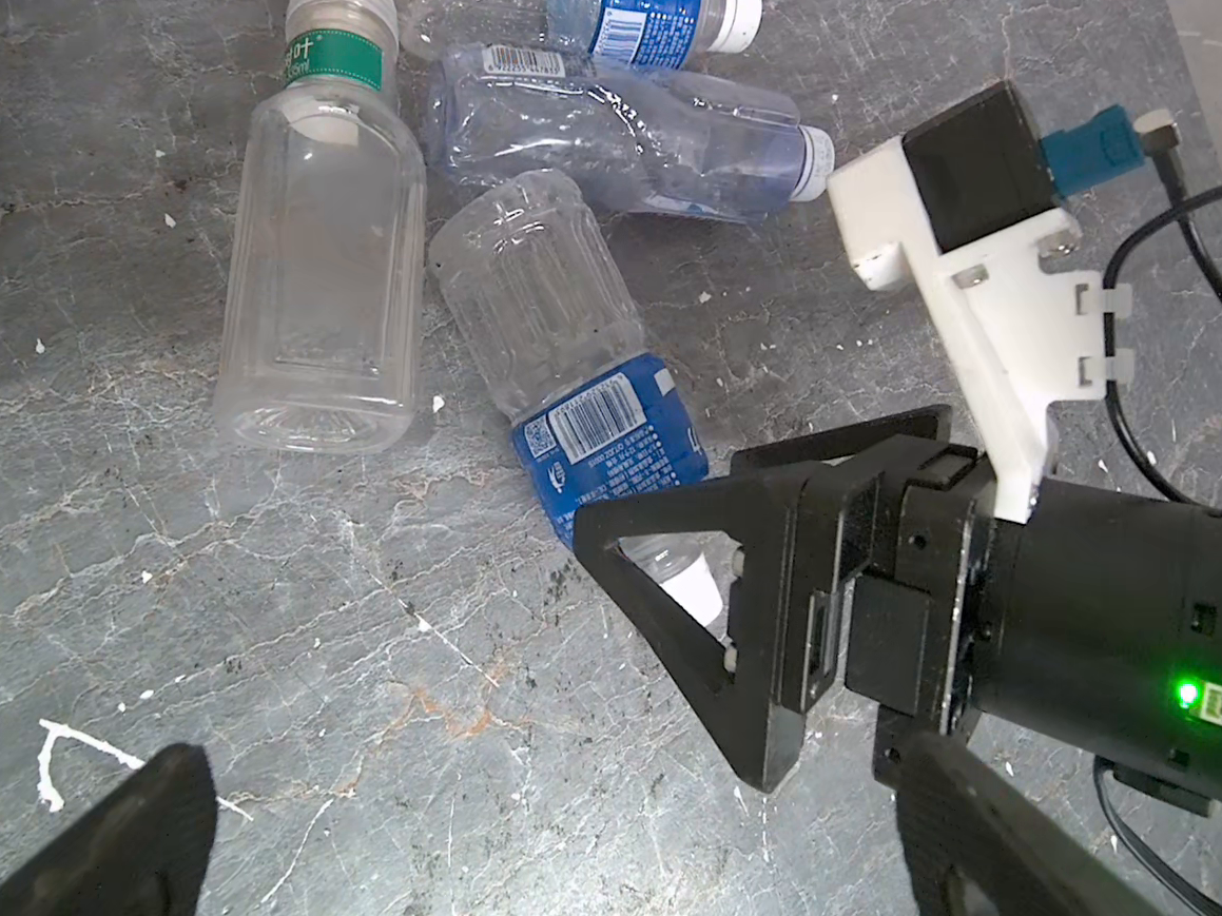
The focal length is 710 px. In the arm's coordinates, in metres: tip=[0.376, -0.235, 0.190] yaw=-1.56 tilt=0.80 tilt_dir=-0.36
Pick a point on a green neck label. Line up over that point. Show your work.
Green neck label: pixel (325, 52)
Where the gripper would land: (379, 672)
Gap right in the picture ≈ -0.037 m
Gap up in the picture ≈ 0.194 m
Picture right, in the arm's axes = (cos(yaw), sin(yaw)) = (cos(-1.56), sin(-1.56)) = (0.011, -1.000)
Picture up, in the arm's axes = (-sin(yaw), cos(yaw)) = (1.000, 0.011)
Move = gap right * picture right + gap up * picture up = -0.037 * (0.011, -1.000) + 0.194 * (1.000, 0.011) = (0.194, 0.039) m
New position = tip + move = (0.376, -0.235) + (0.194, 0.039) = (0.570, -0.196) m
Length of the move = sqrt(0.194^2 + 0.039^2) = 0.198 m
Already lined up (within 0.02 m)? 0.198 >= 0.02, so no
